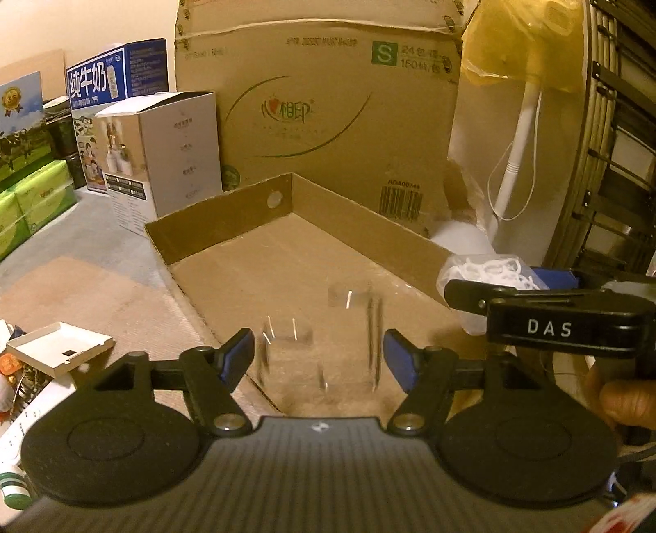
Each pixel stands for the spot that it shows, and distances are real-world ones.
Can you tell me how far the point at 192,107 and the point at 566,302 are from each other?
41.8 cm

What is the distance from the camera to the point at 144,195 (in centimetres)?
33.1

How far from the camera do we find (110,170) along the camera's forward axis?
1.115 feet

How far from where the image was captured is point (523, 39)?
44.5 centimetres

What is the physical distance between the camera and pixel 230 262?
34.6 cm

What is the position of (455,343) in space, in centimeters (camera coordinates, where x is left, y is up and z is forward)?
(-13.0, -8.1, 26.7)

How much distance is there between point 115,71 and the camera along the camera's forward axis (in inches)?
12.89

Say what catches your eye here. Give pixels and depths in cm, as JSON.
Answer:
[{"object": "tray", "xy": [229, 213], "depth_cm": 36.5}, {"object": "floss box", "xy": [487, 271], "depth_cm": 18.9}]

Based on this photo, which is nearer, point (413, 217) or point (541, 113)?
point (413, 217)

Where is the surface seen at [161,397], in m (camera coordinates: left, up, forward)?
(0.126, -0.110, 0.201)

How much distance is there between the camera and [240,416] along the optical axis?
2.44 inches

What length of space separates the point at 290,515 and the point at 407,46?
1.229 ft

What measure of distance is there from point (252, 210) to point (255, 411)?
0.257 m

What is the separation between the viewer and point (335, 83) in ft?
1.044

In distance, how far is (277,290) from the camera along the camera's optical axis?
31.7cm

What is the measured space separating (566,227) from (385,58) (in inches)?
29.49

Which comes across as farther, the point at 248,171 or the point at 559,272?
the point at 248,171
